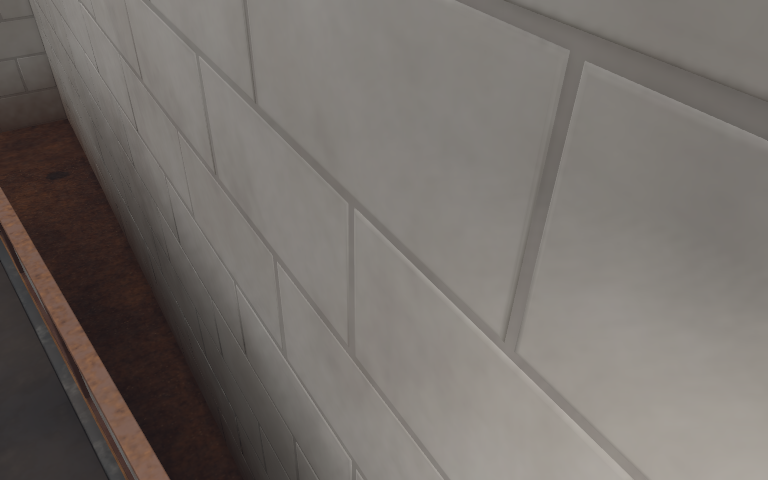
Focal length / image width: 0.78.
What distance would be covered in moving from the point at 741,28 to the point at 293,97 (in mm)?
457

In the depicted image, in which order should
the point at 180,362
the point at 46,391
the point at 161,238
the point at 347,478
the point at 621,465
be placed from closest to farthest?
the point at 621,465
the point at 347,478
the point at 46,391
the point at 161,238
the point at 180,362

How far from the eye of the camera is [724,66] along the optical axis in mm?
239

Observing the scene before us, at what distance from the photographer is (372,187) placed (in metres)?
0.532

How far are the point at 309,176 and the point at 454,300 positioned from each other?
25.3 cm

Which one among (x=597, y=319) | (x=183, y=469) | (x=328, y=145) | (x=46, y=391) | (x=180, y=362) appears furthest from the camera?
(x=180, y=362)

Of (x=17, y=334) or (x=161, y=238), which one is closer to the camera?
(x=17, y=334)

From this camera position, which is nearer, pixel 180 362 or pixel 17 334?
pixel 17 334

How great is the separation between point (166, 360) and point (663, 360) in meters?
2.392

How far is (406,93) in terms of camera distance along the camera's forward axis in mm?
438

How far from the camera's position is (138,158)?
1739mm

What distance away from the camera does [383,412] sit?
2.264ft

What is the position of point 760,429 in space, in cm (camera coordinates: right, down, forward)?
(17.2, 8.7, 27.6)

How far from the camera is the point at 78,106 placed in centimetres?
295.8

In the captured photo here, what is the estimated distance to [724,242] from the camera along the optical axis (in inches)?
10.32

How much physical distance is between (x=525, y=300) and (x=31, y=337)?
1408 mm

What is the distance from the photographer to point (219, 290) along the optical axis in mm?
1313

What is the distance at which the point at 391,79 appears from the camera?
44.9cm

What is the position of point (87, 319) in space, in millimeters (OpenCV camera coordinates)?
(-1279, 343, 2598)

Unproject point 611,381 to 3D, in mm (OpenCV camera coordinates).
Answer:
(132, 82, 350)

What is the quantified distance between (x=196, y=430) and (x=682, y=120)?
87.04 inches

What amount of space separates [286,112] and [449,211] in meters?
0.284

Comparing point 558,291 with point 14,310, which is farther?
point 14,310
